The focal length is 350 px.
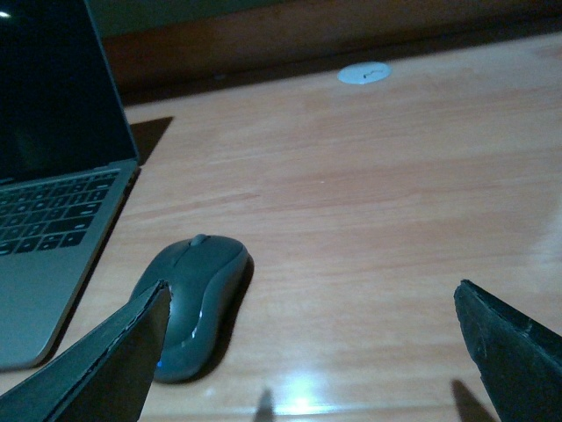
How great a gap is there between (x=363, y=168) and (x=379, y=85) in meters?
0.17

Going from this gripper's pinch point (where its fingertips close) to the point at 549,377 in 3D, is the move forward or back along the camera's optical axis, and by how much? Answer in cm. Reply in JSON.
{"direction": "back", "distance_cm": 3.1}

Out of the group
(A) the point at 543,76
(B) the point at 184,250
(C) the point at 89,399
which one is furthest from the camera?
(A) the point at 543,76

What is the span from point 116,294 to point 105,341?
18.1 cm

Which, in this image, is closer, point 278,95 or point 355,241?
point 355,241

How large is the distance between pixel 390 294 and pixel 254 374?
8.7 centimetres

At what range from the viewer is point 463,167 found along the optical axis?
0.28 meters

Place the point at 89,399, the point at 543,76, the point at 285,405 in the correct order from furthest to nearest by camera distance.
the point at 543,76, the point at 285,405, the point at 89,399

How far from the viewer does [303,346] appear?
0.606ft

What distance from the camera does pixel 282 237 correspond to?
25.1cm

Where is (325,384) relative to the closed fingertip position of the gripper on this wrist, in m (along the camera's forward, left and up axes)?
(0.068, -0.013, -0.059)

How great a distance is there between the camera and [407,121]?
34.2cm

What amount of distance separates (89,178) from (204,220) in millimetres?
148

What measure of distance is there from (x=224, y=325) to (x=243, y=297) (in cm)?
2.1

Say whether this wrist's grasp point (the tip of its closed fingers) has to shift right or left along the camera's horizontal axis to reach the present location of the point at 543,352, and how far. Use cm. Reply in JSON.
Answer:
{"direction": "right", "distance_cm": 4.6}

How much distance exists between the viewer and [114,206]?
0.983 ft

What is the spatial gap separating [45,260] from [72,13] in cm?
22.0

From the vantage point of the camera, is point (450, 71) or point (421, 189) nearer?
point (421, 189)

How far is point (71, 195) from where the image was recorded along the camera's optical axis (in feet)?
1.06

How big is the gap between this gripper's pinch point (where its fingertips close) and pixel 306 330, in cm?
10.1

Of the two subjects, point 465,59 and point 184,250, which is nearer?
point 184,250

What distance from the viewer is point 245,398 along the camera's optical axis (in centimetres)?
16.8

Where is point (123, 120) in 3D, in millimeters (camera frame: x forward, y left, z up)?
(344, 156, 94)

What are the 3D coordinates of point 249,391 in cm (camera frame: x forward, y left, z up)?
(17.1, 1.5, -8.7)

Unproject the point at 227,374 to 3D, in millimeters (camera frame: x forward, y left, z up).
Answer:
(179, 27, -82)

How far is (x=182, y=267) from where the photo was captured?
19.9cm

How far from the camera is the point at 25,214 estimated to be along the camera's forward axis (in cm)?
31.2
